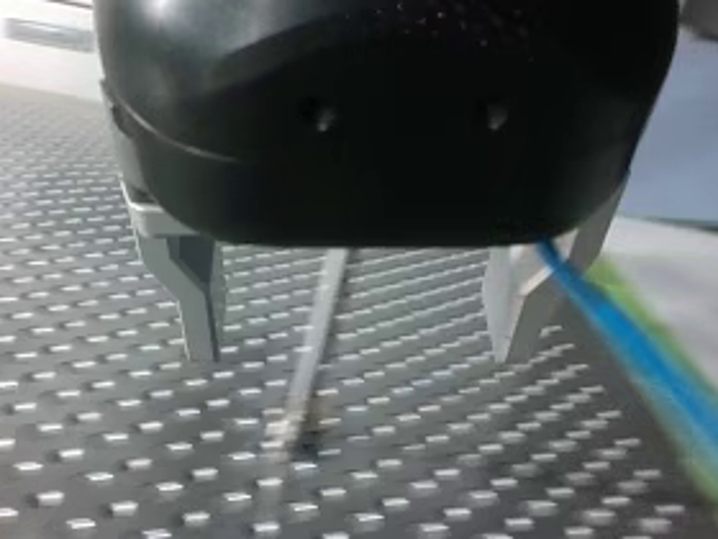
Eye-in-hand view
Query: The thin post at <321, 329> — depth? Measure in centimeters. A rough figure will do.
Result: 25 cm.
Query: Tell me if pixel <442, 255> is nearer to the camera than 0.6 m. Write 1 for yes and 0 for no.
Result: 1
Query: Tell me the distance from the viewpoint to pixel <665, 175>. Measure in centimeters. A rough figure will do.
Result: 80 cm.
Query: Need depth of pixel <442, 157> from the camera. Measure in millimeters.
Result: 83 mm.
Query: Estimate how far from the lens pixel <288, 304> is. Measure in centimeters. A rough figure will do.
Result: 36 cm.
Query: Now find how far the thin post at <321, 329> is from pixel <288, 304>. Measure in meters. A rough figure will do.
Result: 0.12 m.
